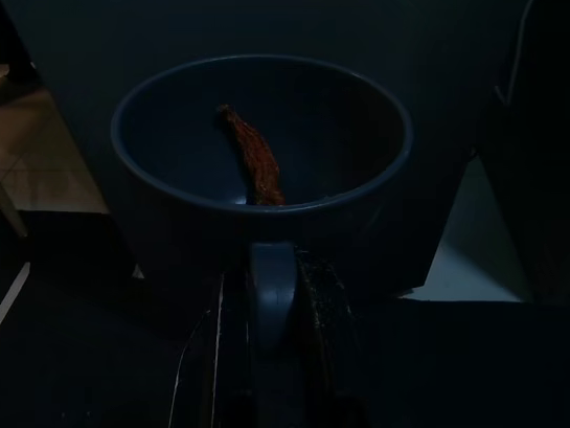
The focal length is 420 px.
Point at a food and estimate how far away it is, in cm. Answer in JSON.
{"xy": [259, 161], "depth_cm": 18.1}
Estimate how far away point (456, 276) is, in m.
1.00
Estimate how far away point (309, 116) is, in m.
0.19
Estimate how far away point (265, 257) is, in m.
0.10
